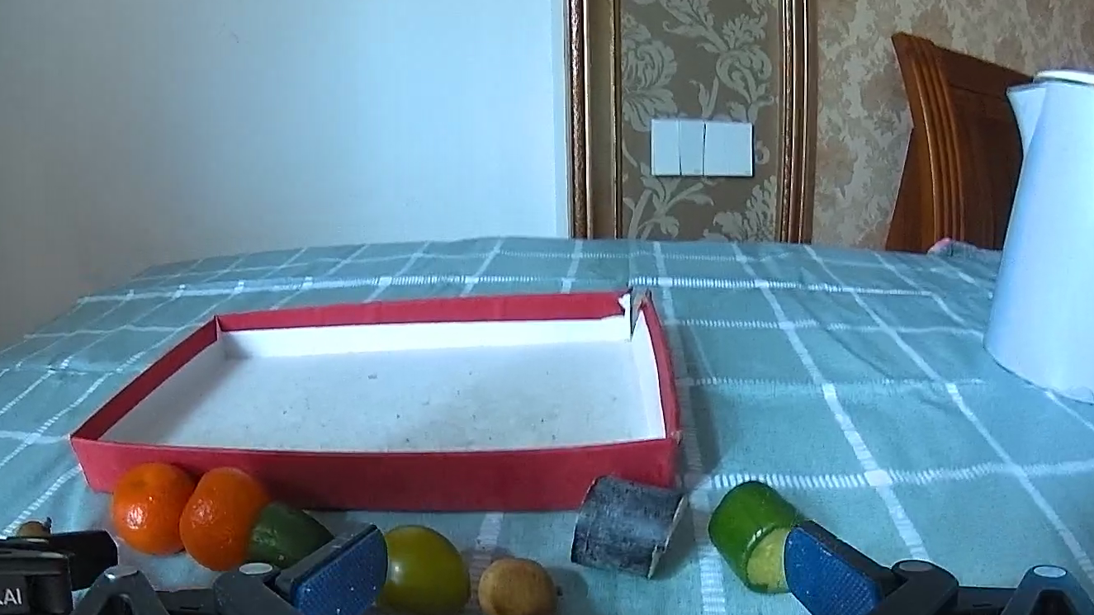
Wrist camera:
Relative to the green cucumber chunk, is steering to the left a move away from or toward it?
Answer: away from
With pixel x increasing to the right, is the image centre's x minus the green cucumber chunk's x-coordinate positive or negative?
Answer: negative
